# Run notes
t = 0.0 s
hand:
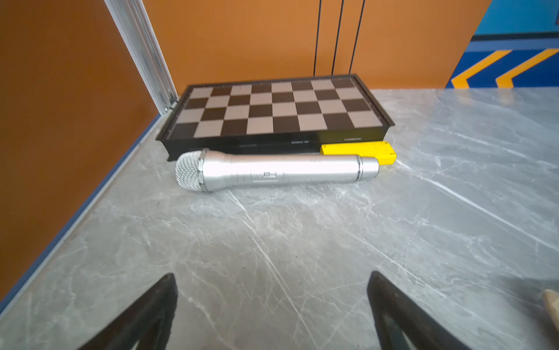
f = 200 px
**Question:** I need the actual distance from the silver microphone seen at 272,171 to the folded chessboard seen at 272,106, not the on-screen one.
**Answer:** 12.4 cm.

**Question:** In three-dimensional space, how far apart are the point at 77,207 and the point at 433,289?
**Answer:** 44.9 cm.

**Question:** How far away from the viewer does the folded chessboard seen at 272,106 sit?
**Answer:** 30.2 cm.

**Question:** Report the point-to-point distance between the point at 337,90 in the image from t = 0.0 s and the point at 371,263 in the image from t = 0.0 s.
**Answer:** 25.3 cm.

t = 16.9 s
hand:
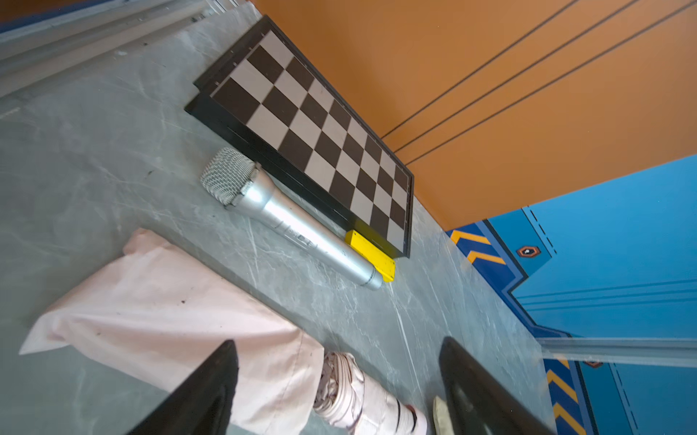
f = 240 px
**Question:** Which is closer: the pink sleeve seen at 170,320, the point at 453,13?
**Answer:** The pink sleeve seen at 170,320.

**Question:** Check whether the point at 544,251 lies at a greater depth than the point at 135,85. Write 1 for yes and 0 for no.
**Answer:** 1

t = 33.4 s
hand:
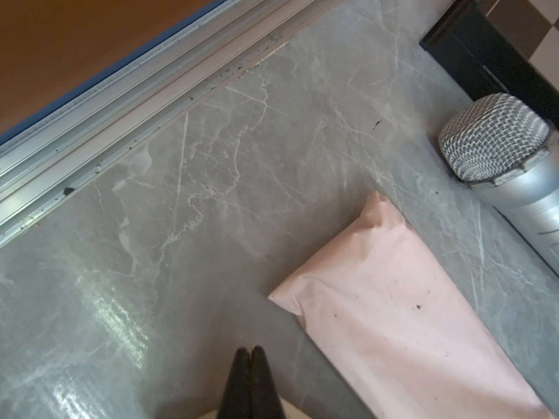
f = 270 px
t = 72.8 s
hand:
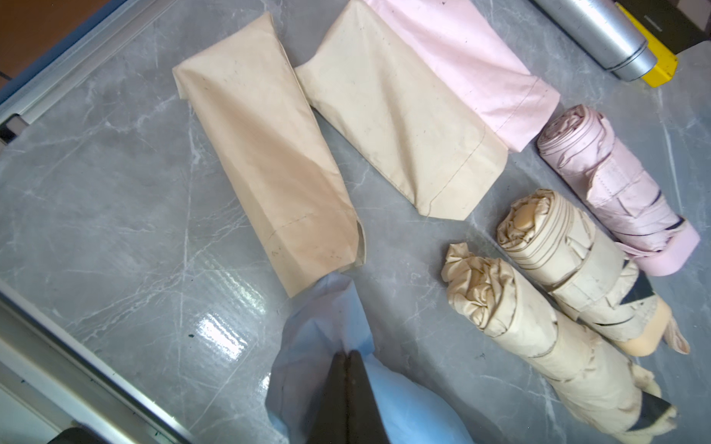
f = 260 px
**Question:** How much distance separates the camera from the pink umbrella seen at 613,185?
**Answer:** 21.2 cm.

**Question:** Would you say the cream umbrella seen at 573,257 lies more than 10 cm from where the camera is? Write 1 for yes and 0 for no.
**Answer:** 1

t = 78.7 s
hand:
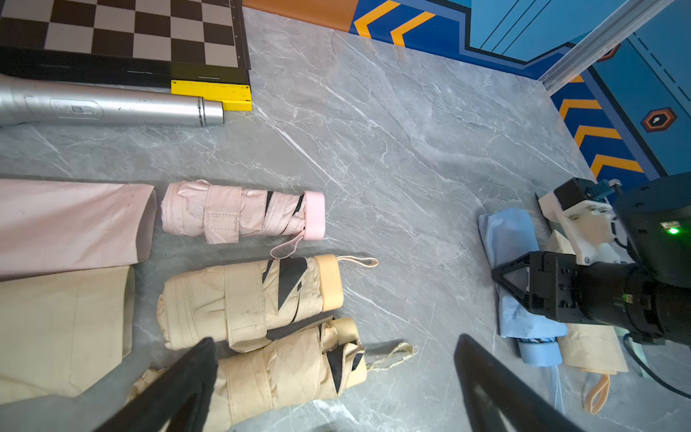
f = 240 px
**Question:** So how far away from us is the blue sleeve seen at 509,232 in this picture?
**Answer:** 34.6 cm.

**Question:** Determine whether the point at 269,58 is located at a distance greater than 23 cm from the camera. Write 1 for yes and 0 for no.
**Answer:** 1

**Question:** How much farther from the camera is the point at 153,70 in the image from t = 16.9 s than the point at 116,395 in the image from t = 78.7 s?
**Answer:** 3.9 cm.

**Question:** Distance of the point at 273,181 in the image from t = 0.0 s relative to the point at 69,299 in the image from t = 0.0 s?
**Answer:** 21.3 cm.

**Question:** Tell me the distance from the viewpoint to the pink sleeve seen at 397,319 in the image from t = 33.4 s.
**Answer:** 14.5 cm.

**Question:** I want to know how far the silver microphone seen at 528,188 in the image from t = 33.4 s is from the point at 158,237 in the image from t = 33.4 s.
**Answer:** 20.2 cm.

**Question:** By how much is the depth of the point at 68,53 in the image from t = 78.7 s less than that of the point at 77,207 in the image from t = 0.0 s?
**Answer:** 4.9 cm.

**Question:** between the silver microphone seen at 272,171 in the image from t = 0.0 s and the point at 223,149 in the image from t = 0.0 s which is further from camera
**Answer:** The point at 223,149 in the image from t = 0.0 s.

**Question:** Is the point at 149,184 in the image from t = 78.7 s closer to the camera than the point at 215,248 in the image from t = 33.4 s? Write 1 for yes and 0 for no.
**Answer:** 0

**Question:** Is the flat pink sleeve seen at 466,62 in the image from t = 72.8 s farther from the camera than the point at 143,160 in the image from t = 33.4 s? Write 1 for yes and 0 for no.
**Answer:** 1

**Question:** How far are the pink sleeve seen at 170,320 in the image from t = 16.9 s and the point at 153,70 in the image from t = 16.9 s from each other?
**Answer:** 21.5 cm.

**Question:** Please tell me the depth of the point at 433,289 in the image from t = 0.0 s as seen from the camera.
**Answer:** 16.4 cm.

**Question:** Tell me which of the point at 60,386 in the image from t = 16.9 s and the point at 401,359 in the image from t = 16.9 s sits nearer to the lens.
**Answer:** The point at 60,386 in the image from t = 16.9 s.

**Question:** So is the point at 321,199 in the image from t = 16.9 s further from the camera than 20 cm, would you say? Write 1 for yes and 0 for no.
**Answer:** 1

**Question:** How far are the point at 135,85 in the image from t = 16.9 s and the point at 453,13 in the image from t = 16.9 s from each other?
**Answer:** 37.0 cm.

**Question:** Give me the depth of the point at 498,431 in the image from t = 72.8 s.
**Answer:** 21.0 cm.

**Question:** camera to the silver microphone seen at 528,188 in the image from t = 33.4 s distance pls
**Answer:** 16.3 cm.

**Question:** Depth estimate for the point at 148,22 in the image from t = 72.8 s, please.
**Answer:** 18.8 cm.

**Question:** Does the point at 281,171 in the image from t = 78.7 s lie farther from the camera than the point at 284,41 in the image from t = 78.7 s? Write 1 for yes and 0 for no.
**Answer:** 0

